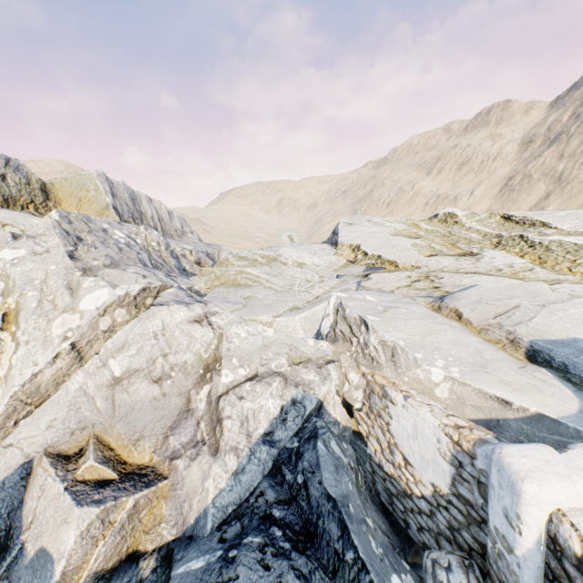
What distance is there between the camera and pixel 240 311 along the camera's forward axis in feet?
34.9

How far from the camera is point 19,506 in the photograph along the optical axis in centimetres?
556

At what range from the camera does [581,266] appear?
9875mm

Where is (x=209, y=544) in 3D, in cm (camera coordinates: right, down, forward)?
(-122, 375, 432)

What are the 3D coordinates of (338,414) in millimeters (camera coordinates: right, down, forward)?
(957, 2519, 5949)

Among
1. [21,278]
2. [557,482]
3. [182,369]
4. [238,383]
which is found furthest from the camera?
[21,278]

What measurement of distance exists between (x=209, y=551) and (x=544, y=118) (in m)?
97.6

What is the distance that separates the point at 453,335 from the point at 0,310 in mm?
11228

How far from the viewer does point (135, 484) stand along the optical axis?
17.1 feet

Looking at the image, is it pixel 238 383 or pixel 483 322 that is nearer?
pixel 238 383

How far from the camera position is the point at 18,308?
293 inches

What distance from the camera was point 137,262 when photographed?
10680 millimetres

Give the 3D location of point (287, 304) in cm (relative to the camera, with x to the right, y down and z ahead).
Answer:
(-15, 49, 1075)

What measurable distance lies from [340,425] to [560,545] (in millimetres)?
3540

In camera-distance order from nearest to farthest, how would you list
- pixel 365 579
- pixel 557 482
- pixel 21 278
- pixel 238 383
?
1. pixel 557 482
2. pixel 365 579
3. pixel 238 383
4. pixel 21 278

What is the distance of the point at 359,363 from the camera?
665cm

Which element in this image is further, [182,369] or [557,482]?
[182,369]

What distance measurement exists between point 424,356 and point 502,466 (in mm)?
2512

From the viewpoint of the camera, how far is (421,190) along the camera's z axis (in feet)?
227

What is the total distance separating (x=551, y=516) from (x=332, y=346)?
4490 mm

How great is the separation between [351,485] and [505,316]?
5.45 metres

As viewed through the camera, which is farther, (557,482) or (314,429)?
(314,429)

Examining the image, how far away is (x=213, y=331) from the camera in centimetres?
705
